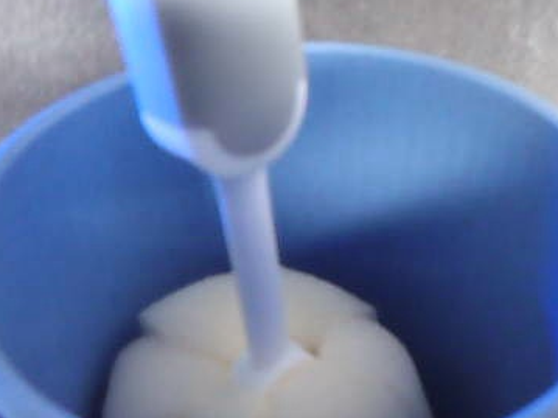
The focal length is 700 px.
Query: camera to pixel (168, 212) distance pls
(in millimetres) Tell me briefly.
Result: Around 115 millimeters.
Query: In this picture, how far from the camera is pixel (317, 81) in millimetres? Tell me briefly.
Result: Roughly 109 millimeters from the viewpoint.
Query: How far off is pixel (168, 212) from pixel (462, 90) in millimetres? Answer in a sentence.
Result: I get 50 millimeters.
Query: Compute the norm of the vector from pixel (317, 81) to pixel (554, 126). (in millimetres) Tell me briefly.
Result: About 36 millimeters apart.
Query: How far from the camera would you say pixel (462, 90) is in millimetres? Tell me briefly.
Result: Close to 100 millimeters.
